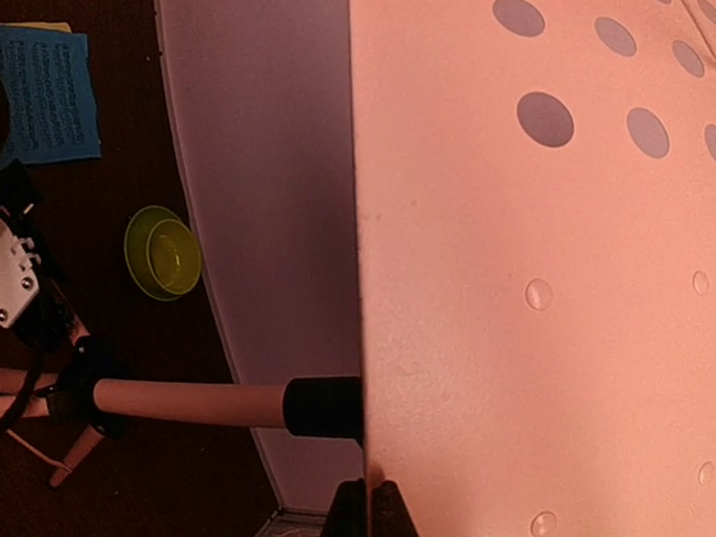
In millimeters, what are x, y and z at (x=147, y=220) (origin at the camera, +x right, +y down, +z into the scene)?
(-324, -74, 611)

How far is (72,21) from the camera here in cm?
49.8

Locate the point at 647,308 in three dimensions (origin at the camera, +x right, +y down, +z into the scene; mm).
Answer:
(83, 12, 105)

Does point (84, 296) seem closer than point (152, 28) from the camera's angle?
Yes

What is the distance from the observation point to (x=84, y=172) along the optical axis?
1.718ft

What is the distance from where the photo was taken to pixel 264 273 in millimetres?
728

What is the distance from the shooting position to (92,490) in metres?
0.435

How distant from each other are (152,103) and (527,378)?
765mm

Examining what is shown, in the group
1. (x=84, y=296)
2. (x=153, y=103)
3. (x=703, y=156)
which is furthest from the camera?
(x=153, y=103)

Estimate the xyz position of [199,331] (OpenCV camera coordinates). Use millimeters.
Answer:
(-272, 107, 706)

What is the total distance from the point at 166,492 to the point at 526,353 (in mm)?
639

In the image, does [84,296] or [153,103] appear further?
[153,103]

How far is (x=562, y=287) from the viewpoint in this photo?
4.19 inches

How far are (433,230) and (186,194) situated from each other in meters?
0.712

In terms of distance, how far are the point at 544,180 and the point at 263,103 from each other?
650 mm

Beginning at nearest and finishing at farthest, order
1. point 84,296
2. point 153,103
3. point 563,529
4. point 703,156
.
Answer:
point 563,529 < point 703,156 < point 84,296 < point 153,103

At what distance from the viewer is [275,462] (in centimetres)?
79.8

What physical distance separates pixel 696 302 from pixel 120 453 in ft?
2.061

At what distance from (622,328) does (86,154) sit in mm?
652

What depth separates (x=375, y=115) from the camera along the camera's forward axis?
114 millimetres

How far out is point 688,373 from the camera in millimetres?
102

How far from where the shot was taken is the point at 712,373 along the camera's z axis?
102 millimetres

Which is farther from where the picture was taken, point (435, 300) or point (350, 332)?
point (350, 332)
